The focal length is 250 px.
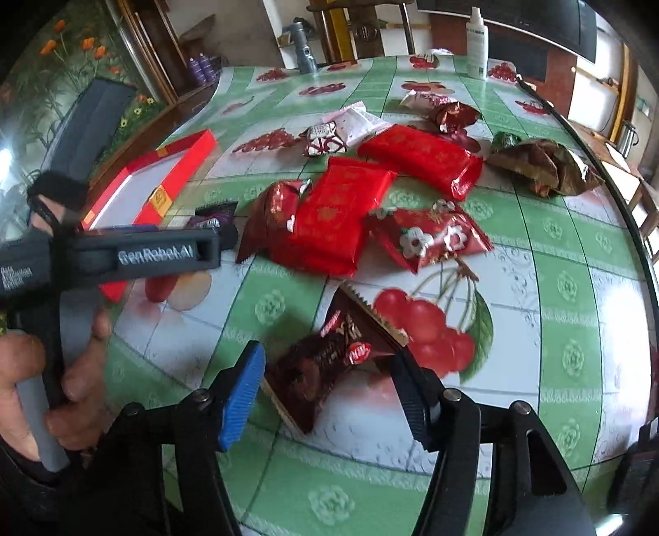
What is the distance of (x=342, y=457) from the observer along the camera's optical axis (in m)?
0.102

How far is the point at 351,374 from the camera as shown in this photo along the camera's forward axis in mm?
125

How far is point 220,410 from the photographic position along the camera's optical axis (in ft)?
0.212

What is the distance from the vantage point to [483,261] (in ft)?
0.452

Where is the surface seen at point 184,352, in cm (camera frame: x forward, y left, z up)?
(15.1, 9.8, -5.0)

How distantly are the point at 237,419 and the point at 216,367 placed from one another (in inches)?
3.19

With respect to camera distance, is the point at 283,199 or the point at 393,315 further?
the point at 283,199

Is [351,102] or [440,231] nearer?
[440,231]

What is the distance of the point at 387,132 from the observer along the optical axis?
0.678ft

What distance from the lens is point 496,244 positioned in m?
0.142

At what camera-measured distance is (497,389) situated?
10.0cm

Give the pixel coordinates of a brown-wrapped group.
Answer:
(544, 165)

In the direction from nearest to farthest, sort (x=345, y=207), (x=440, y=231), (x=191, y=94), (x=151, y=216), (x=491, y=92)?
(x=440, y=231) → (x=345, y=207) → (x=151, y=216) → (x=491, y=92) → (x=191, y=94)

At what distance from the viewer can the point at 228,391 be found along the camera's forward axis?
7.4cm

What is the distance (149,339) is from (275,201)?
14.8 cm

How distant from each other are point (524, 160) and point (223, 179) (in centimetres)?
29.4

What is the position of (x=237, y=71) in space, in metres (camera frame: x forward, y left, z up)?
(0.499, 0.247, 0.578)

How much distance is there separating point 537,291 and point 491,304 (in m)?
0.037
